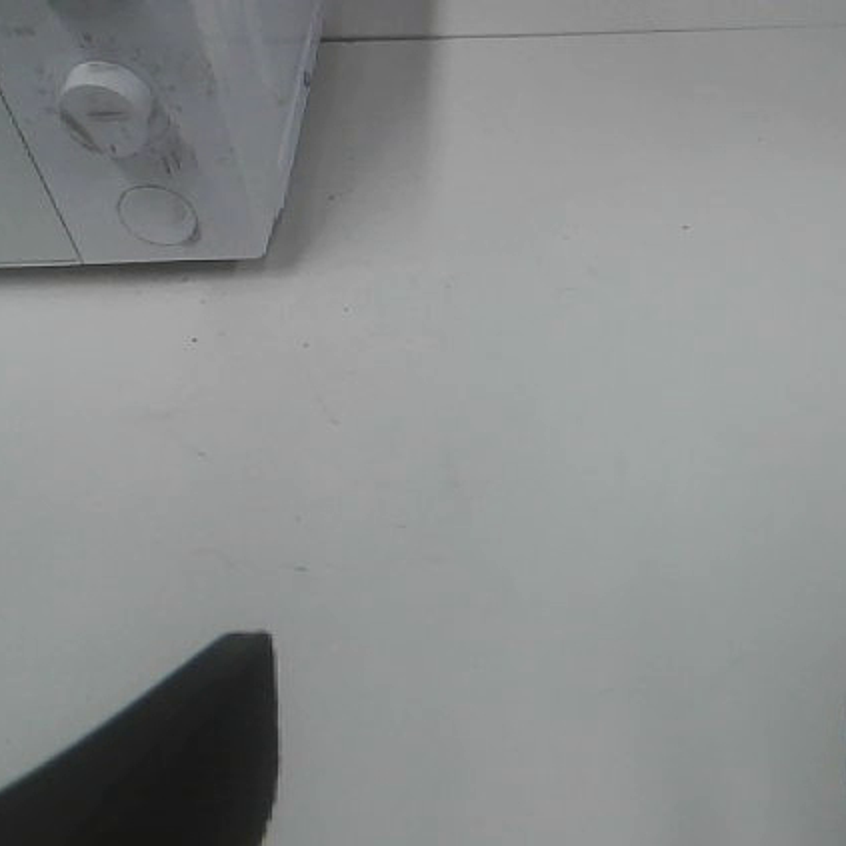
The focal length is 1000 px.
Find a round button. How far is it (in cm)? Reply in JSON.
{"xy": [155, 215], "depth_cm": 49.3}
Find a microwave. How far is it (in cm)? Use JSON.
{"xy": [107, 131], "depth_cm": 43.9}
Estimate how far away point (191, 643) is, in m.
0.390
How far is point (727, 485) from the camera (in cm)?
43.8
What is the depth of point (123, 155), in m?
0.449
